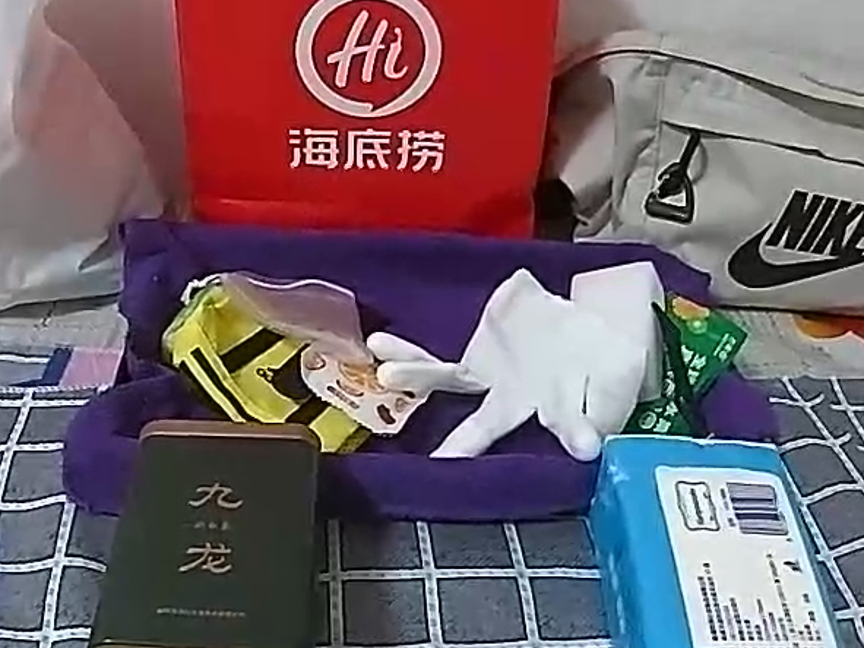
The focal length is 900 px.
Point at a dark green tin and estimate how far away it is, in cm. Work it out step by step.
Location: (208, 582)
Opposite edges: (105, 570), (318, 584)
Size in the image = √((318 - 105)² + (584 - 570)²) = 213 px
Actual size ≈ 7.9 cm
Distance from the camera = focal length × actual size / size in the image = 900 × 7.9 / 213 = 33.4 cm
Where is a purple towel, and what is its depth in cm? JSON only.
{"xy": [158, 258], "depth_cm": 53.6}
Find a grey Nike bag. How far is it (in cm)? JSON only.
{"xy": [793, 187], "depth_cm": 52.8}
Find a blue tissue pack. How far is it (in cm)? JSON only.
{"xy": [734, 582], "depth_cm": 32.9}
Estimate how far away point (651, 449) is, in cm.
38.5
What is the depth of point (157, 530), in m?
0.339
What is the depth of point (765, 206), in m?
0.535
